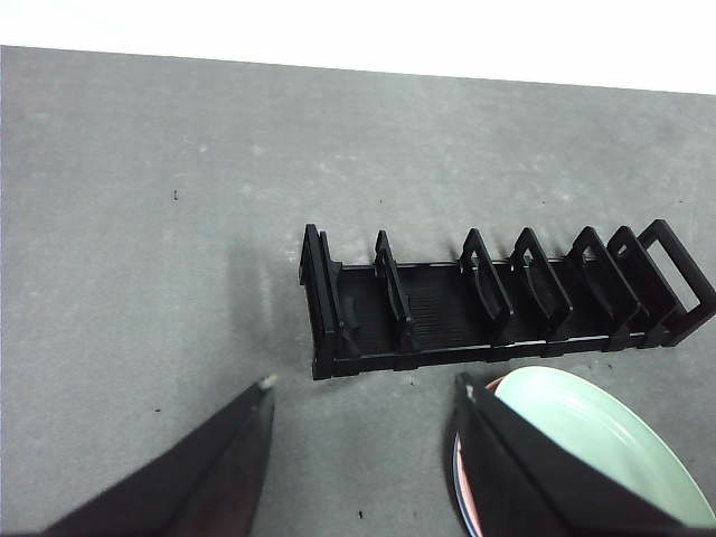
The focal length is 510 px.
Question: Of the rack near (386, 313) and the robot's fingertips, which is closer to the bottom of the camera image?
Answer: the robot's fingertips

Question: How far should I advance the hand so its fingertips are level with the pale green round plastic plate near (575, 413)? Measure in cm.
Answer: 29.1

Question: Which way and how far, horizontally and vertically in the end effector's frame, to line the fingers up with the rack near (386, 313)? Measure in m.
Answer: right: 0.019, down: 0.146

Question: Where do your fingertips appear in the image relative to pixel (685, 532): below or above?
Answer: above

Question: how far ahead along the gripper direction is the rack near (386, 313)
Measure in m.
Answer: 0.351

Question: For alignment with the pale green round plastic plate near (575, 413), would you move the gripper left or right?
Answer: right

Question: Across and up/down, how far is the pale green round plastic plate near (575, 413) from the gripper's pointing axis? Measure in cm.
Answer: right: 19.2, down: 22.0

